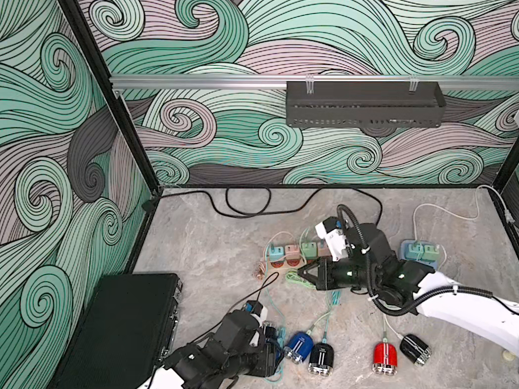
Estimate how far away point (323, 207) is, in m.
1.19
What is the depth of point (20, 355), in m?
0.71
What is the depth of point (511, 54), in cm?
93.5
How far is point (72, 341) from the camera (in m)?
0.84
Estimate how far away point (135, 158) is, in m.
1.15
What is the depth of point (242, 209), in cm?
117.1
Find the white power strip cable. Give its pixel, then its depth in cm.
(510, 218), 118.8 cm
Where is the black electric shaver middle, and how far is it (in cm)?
(322, 359), 83.5 cm
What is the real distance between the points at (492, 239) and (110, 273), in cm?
112.1
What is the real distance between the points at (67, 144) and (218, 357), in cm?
62.1
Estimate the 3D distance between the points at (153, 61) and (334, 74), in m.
0.48
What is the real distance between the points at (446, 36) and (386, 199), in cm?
50.2
